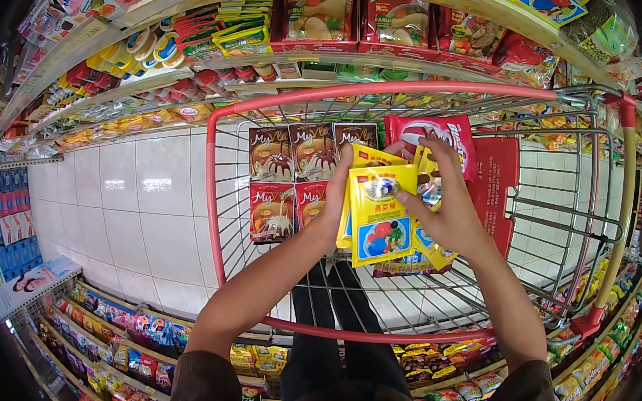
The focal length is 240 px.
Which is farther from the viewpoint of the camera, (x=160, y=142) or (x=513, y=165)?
(x=160, y=142)

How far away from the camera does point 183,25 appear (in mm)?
260

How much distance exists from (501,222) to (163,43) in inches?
27.73

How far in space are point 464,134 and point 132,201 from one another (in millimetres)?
1660

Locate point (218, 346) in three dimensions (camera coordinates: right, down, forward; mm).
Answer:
(-136, 190, 247)

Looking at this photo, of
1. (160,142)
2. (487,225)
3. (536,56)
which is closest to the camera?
(536,56)

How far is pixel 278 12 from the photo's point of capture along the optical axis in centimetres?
30.7

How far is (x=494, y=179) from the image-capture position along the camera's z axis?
0.378 m

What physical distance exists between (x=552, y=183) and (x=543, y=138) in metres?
0.650

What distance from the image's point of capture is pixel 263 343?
41.70 inches

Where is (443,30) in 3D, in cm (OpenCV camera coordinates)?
(19.5, -27.4, 27.7)

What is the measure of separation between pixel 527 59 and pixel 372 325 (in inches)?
34.44

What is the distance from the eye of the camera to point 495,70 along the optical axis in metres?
0.304

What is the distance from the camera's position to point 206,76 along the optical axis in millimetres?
460

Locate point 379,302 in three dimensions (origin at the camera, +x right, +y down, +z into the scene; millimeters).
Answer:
(309, 565, 1209)

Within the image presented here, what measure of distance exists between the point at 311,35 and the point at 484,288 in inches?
18.10

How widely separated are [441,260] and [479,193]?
16.5 centimetres

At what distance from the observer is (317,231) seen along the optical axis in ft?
1.040

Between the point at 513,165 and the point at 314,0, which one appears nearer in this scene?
the point at 314,0

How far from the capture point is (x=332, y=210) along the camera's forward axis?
12.19 inches

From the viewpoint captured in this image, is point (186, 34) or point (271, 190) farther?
point (271, 190)

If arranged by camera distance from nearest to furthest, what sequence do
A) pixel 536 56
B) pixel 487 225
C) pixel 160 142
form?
pixel 536 56 → pixel 487 225 → pixel 160 142

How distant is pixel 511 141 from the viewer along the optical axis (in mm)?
328
